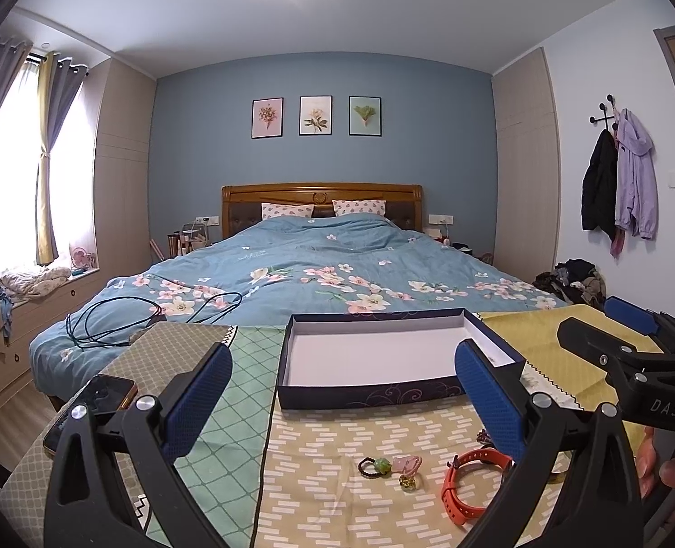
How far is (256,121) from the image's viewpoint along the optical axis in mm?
2233

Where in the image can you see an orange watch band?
[471,480]

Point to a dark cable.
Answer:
[114, 322]

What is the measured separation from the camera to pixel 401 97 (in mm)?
2198

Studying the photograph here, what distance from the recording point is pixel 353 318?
44.3cm

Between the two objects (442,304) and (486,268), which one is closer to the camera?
(442,304)

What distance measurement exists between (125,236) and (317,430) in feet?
8.963

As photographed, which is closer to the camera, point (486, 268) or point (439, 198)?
point (486, 268)

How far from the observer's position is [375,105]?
222.1 cm

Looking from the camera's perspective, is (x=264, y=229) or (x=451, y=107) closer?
(x=264, y=229)

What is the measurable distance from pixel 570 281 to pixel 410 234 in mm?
1246

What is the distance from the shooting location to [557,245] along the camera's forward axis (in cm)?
163.4

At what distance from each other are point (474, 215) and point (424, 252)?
54.26 inches

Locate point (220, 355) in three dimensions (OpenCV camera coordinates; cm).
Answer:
(-4.5, 3.2, 9.7)

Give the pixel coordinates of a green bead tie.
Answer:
(376, 466)

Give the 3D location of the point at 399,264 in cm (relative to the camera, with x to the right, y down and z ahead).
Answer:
(29.4, -4.3, 129.3)

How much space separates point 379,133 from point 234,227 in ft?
5.148

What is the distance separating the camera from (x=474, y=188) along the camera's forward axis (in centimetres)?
242.5

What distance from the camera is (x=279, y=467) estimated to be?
0.616 feet

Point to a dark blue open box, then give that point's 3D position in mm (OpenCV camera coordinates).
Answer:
(367, 396), at (31, 126, 266)

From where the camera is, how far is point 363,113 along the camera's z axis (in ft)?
7.350

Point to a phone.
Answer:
[92, 403]
